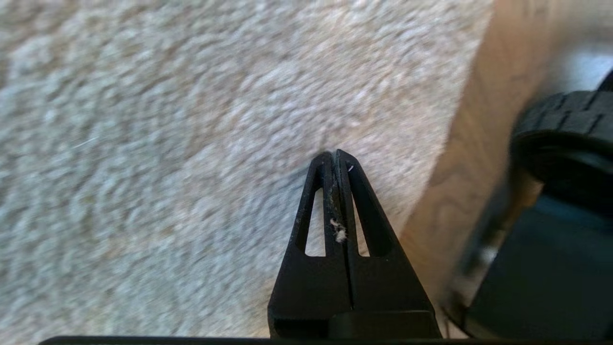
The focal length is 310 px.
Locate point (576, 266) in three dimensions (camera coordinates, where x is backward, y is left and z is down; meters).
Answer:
(-0.309, -0.270, 0.089)

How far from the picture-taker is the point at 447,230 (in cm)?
37.4

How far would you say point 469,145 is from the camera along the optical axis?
12.65 inches

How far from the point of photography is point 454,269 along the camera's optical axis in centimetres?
44.3

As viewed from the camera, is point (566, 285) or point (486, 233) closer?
point (566, 285)

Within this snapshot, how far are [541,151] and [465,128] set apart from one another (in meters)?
0.101

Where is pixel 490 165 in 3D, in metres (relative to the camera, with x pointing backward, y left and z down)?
(-0.388, -0.230, -0.015)

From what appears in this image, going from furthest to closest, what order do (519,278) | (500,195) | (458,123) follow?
(500,195)
(519,278)
(458,123)

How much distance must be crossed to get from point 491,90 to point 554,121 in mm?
70

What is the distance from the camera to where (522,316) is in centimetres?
33.9

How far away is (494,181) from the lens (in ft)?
1.366

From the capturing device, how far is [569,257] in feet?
1.031

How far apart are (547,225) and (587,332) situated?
103 mm

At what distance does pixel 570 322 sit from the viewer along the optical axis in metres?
0.305

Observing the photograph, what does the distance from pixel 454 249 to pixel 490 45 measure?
0.261 metres

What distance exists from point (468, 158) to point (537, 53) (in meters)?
0.147

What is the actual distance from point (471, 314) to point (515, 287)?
6.5 cm

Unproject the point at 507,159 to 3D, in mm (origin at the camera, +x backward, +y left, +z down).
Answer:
(-414, -269, -24)

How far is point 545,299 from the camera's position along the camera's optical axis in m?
0.326

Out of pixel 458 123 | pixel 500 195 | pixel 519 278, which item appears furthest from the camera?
pixel 500 195

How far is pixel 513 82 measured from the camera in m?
0.334

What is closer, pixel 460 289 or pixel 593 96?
pixel 593 96
